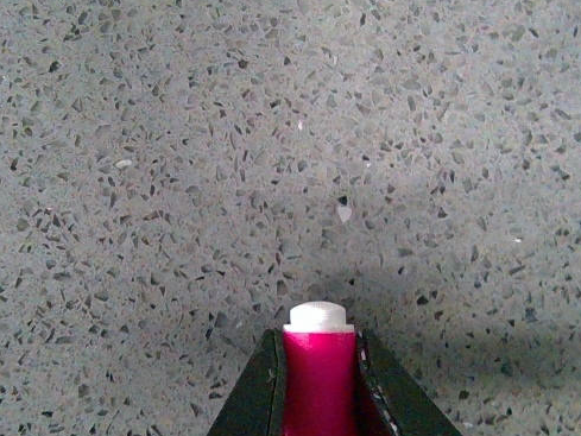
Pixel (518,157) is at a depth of 11.2 centimetres.
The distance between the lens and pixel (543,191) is 11.1 centimetres.
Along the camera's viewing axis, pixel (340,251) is 10.7 centimetres out.
